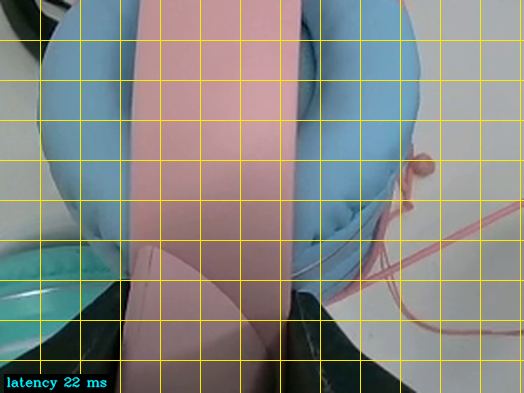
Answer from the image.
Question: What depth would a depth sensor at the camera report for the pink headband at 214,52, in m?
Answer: About 0.125 m.

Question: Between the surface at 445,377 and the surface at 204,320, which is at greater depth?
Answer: The surface at 445,377.

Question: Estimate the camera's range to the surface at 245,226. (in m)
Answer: About 0.123 m.

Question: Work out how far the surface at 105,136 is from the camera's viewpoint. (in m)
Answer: About 0.132 m.

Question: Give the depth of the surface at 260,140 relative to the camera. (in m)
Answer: About 0.124 m.

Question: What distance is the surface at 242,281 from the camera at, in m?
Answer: About 0.123 m.

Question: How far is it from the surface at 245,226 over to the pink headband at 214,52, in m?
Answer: About 0.030 m.

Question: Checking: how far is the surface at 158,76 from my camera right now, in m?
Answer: About 0.124 m.

